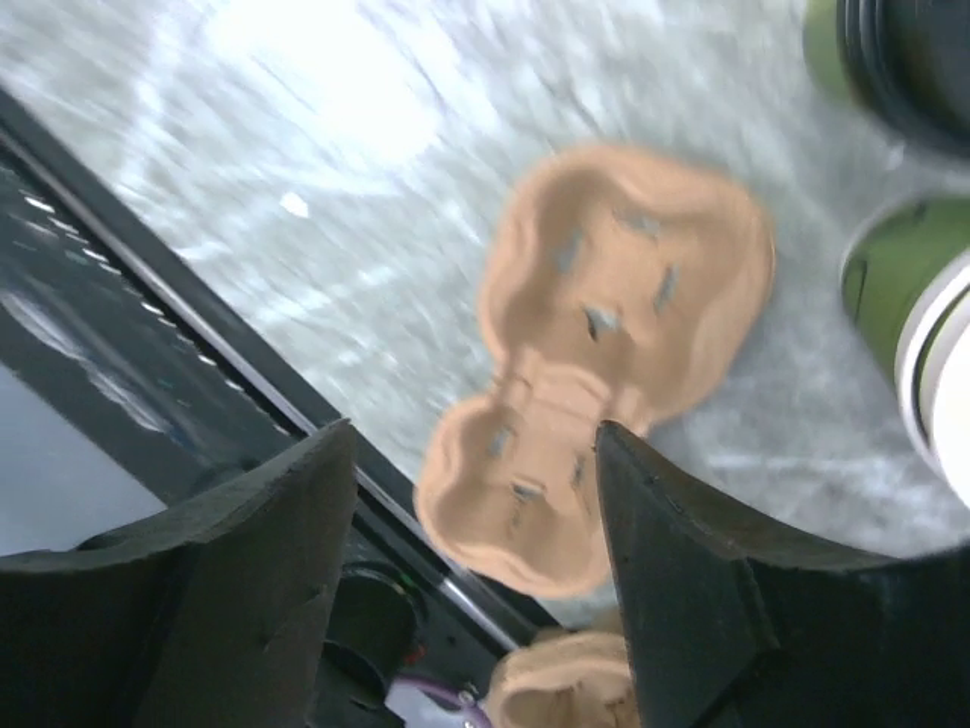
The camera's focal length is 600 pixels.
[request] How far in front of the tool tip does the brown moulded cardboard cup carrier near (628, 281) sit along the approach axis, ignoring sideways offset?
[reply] Roughly 12.3 cm.
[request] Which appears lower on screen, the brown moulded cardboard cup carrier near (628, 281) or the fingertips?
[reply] The fingertips.
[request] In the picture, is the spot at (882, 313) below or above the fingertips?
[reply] Above.
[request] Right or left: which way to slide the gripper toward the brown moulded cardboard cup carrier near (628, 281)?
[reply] Right.
